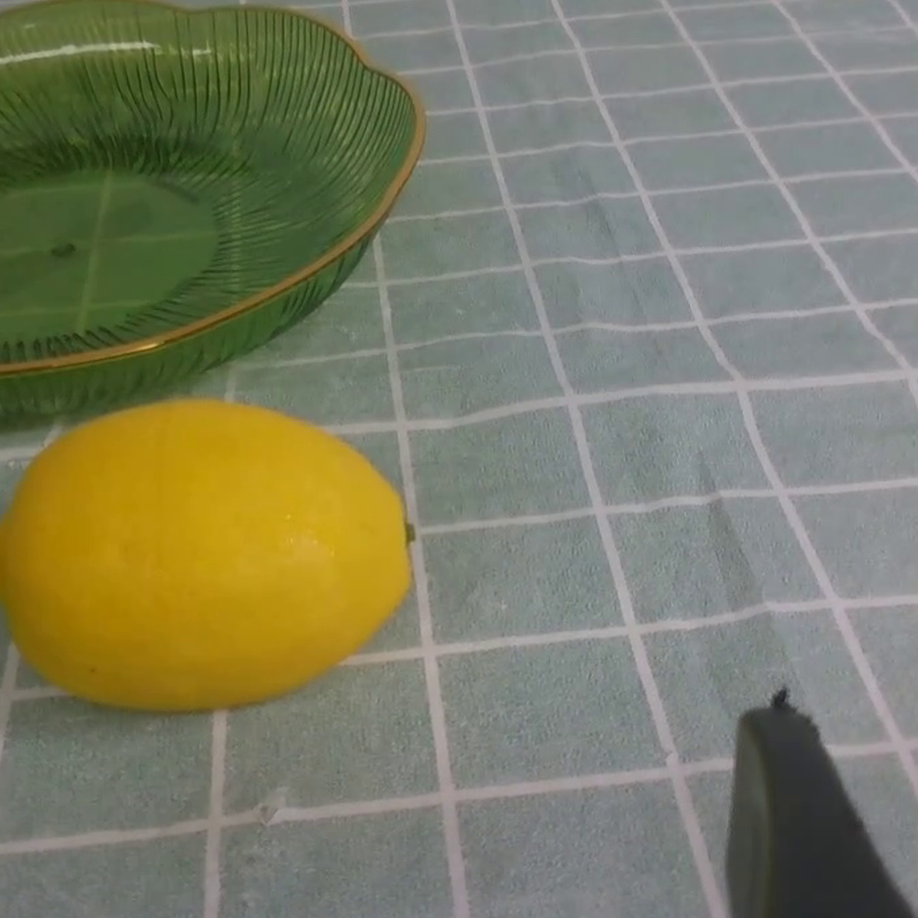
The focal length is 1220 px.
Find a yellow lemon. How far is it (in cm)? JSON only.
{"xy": [193, 550], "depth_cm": 23.3}
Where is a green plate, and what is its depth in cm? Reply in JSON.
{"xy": [19, 213], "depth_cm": 43.8}
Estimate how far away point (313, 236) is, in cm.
40.6
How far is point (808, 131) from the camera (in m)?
0.457
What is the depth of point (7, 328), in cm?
38.5
